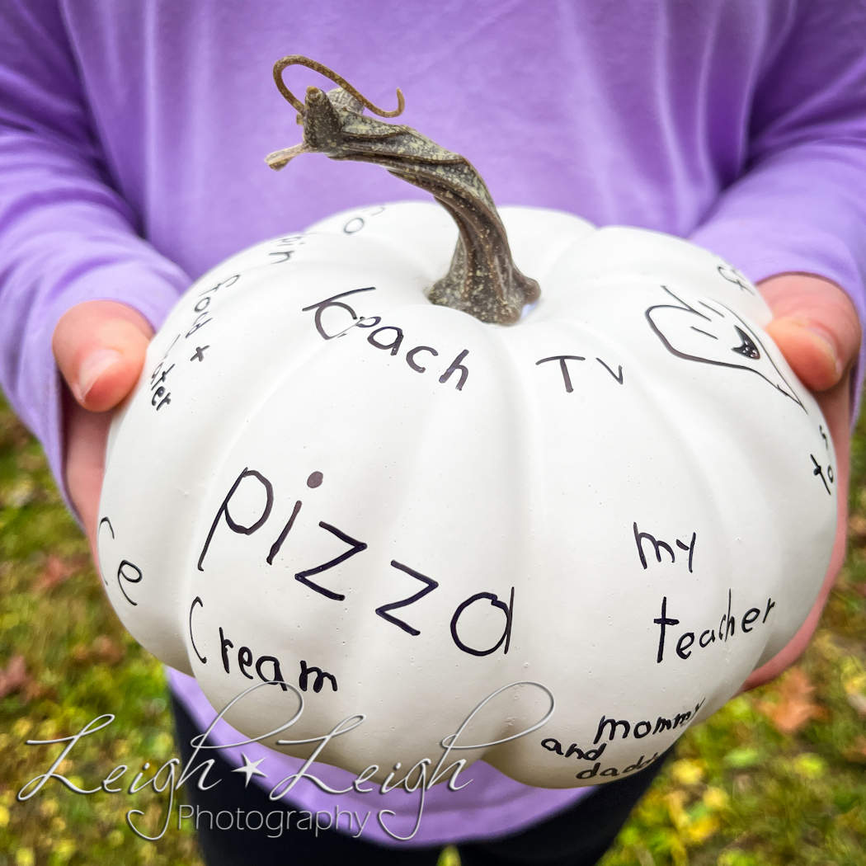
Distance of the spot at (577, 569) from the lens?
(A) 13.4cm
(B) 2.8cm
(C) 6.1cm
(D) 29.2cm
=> D
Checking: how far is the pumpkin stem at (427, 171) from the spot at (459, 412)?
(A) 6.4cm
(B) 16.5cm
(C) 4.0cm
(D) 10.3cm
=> A
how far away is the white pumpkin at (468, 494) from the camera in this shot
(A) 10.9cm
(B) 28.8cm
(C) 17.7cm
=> B
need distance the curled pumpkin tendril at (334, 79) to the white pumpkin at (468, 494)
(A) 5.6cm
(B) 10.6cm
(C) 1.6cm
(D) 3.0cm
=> B
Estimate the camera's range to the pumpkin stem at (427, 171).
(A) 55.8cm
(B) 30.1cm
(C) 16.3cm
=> B
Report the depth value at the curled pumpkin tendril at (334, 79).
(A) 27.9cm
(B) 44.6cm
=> A
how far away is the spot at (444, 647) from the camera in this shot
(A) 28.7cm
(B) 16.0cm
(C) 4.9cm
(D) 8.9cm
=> A
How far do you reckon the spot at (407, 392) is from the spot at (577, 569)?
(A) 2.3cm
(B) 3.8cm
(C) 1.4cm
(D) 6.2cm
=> D
